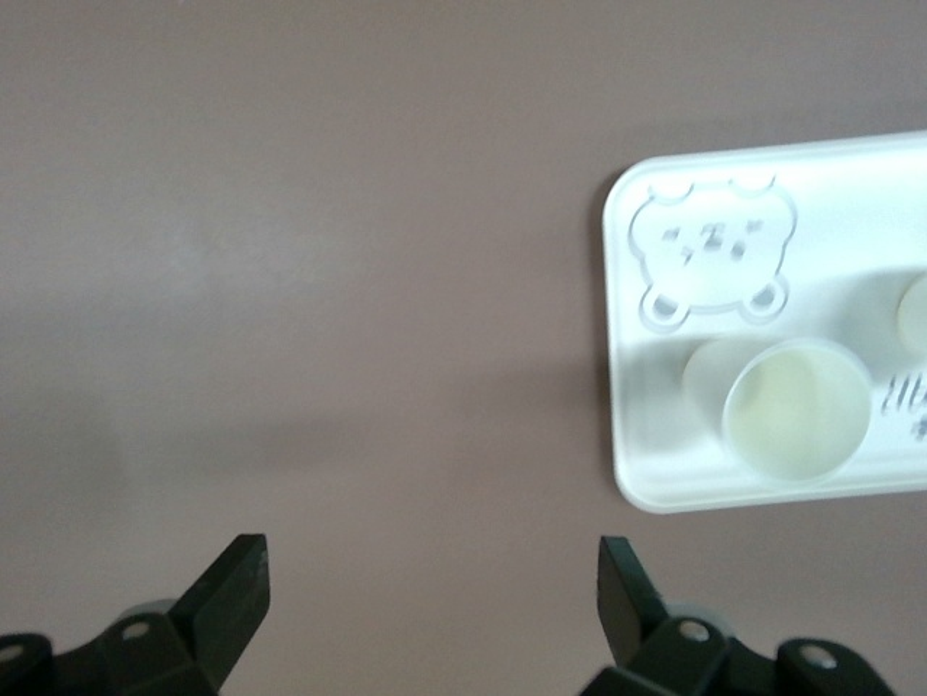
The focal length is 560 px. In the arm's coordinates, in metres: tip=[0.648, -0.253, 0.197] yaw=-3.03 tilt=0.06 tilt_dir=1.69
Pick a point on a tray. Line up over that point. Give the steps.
Tray: pixel (808, 232)
Where the gripper would land: (452, 404)
Gap right in the picture ≈ 0.222 m
Gap up in the picture ≈ 0.105 m
Picture right, in the arm's axes = (cos(yaw), sin(yaw)) = (cos(-3.03), sin(-3.03)) = (-0.994, -0.111)
Picture up, in the arm's axes = (-sin(yaw), cos(yaw)) = (0.111, -0.994)
Move = gap right × picture right + gap up × picture up = 0.222 × (-0.994, -0.111) + 0.105 × (0.111, -0.994) = (-0.209, -0.129) m
New position = tip + move = (0.648, -0.253) + (-0.209, -0.129) = (0.439, -0.382) m
Distance to move = √((-0.209)² + (-0.129)²) = 0.246 m
Already lined up (within 0.02 m)? 0.246 ≥ 0.02, so no
